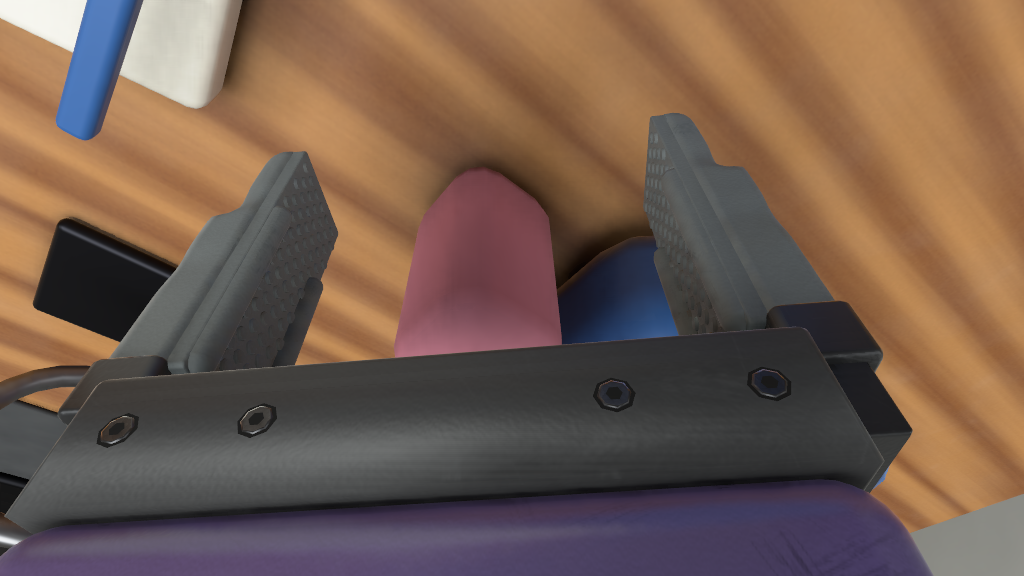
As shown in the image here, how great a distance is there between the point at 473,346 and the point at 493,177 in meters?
0.083

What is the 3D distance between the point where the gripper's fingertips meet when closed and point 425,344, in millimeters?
55

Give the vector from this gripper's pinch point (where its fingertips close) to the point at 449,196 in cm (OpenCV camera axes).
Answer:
(-1.7, -0.6, 6.2)

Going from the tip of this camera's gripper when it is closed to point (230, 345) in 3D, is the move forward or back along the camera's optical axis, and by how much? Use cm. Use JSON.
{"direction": "back", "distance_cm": 5.0}

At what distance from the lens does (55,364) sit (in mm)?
315

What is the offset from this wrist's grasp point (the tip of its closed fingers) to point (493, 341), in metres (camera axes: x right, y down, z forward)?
(0.003, 0.047, 0.012)

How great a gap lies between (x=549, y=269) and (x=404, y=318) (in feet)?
0.186

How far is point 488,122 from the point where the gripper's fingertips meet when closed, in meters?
0.078

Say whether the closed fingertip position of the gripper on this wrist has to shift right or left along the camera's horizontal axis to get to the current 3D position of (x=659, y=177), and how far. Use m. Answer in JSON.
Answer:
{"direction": "right", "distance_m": 0.045}

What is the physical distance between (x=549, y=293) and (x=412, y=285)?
0.162 ft

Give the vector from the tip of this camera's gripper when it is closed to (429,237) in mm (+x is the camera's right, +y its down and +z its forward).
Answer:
(-24, 11, 56)

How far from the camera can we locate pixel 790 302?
83 millimetres

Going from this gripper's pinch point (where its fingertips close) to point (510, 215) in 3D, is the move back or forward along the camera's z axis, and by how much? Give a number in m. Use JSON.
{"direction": "forward", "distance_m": 0.053}

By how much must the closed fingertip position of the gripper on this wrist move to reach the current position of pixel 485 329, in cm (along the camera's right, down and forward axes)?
(0.0, 4.3, 1.0)

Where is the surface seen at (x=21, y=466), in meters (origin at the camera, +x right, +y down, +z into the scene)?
(-0.352, 0.128, 0.382)

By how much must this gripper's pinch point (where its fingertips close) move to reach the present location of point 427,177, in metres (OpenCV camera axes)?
(-0.029, -0.018, 0.085)

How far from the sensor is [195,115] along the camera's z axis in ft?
0.706

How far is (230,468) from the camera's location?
6.0 centimetres

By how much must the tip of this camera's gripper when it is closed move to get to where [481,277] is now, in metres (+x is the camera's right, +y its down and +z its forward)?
(-0.001, 0.027, 0.017)

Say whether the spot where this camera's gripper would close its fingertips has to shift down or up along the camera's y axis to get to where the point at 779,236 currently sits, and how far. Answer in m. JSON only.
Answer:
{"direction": "down", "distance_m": 0.022}
